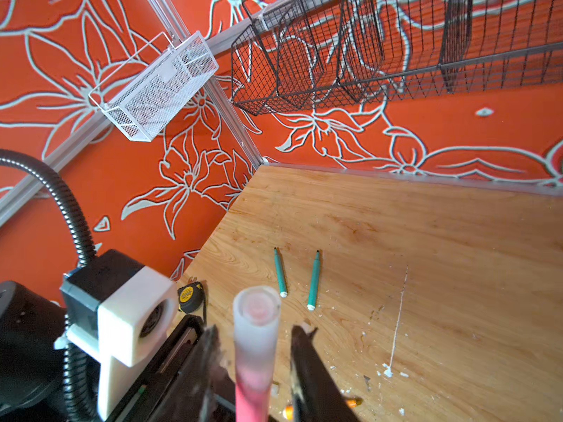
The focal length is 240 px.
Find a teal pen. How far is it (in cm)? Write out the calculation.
Position in the image: (316, 262)
Edge pixels: (310, 310), (319, 251)
Span in pixels = sqrt((319 - 310)^2 + (310 - 251)^2) = 60 px
Actual span: about 11.9 cm
Depth = focal length * actual span / span in pixels = 240 * 11.9 / 60 = 47.6 cm
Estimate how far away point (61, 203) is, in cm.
13.4
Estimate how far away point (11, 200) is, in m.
0.472
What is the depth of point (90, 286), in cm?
11.3
